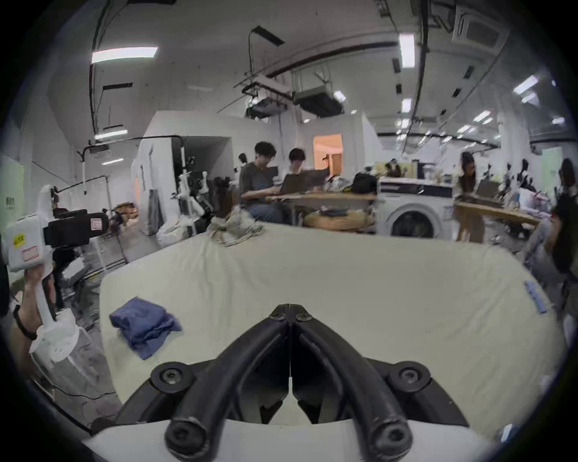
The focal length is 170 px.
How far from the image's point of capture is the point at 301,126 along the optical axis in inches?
226.41

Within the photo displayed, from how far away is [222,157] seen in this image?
4.875 meters

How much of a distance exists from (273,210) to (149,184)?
158.02 inches

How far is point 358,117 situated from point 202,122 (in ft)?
16.432

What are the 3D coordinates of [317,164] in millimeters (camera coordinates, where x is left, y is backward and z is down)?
(-1065, -6144, -2520)

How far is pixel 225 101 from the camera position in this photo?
448.6cm

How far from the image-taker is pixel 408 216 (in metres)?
1.058

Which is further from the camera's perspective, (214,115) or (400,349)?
(214,115)

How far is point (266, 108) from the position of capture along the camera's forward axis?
4776 millimetres

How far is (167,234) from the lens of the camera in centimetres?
290.6

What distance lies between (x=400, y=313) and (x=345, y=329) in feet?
0.508

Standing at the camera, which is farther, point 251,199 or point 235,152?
point 235,152

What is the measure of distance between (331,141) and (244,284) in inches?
249.46

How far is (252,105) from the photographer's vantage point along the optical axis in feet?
15.313

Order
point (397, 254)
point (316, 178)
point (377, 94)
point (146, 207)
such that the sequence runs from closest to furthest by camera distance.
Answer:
point (397, 254)
point (316, 178)
point (146, 207)
point (377, 94)

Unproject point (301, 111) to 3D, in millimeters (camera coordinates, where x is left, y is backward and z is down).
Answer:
(-477, -5548, -4615)

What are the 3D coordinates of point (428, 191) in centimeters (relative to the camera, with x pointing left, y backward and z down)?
(-95.2, -89.3, -27.1)

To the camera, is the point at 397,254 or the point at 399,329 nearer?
the point at 399,329

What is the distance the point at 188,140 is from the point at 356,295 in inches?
204.50

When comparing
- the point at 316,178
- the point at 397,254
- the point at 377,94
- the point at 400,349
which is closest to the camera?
the point at 400,349

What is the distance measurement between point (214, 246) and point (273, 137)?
6.072 m

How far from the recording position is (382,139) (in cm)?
595.1

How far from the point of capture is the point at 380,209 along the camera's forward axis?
113.5 cm
